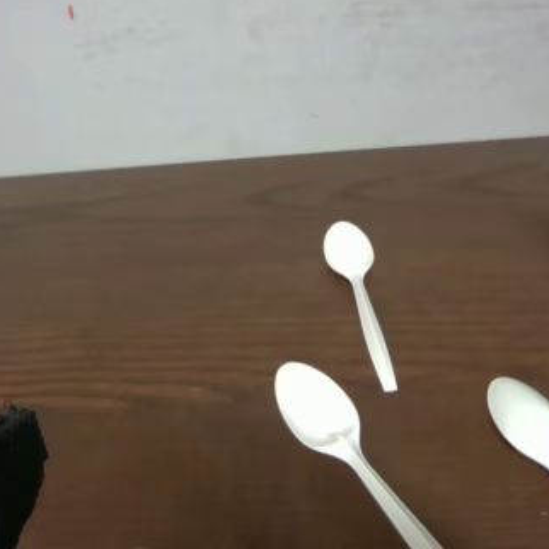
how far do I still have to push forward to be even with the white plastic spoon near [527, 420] 14.7 cm
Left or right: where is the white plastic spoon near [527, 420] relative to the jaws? Right
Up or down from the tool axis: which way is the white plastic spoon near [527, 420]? Down
